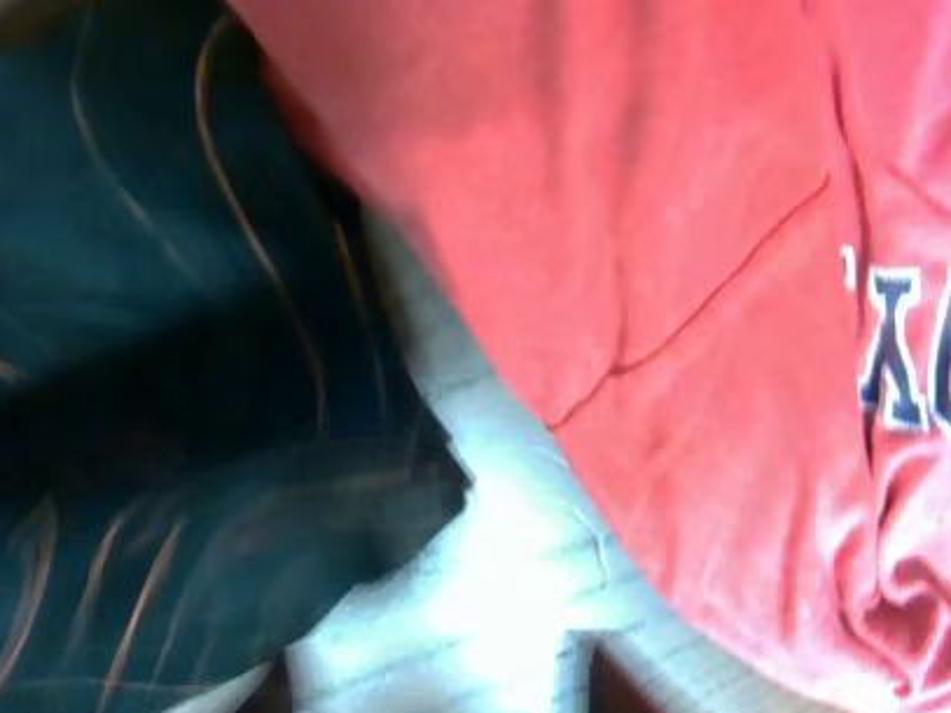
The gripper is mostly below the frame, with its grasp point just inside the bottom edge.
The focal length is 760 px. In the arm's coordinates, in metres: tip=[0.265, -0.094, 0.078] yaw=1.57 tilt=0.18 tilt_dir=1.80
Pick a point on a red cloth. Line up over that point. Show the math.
Red cloth: pixel (632, 160)
Going straight down, the gripper lands at: (371, 430)
Error right in the picture ≈ 0.052 m
Error up in the picture ≈ 0.058 m
Picture right, in the arm's axes = (cos(yaw), sin(yaw)) = (cos(1.57), sin(1.57)) = (0.001, 1.000)
Picture up, in the arm's axes = (-sin(yaw), cos(yaw)) = (-1.000, 0.001)
Move = error right × picture right + error up × picture up = 0.052 × (0.001, 1.000) + 0.058 × (-1.000, 0.001) = (-0.058, 0.052) m
Goal = tip + move = (0.265, -0.094) + (-0.058, 0.052) = (0.207, -0.042) m
Distance to move = √((-0.058)² + 0.052²) = 0.078 m
Lined up before moving (within 0.02 m)? 0.078 ≥ 0.02, so no
